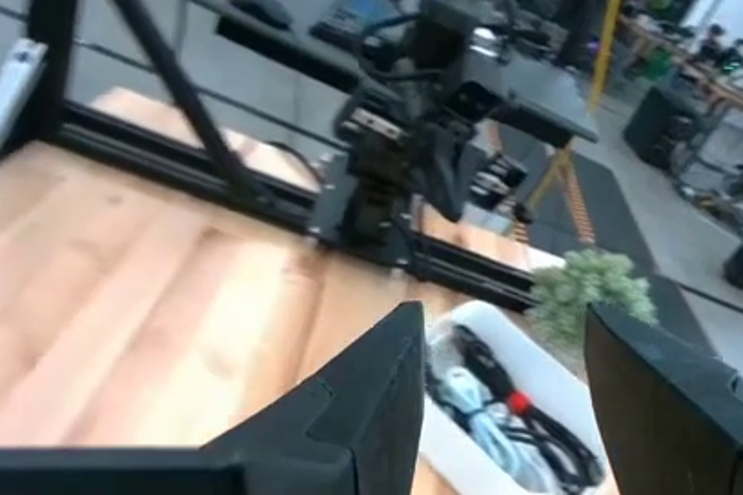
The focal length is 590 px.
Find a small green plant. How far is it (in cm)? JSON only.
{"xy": [592, 281], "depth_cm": 63.5}
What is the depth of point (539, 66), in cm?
134.8
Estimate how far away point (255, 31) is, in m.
1.024
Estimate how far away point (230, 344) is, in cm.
51.3
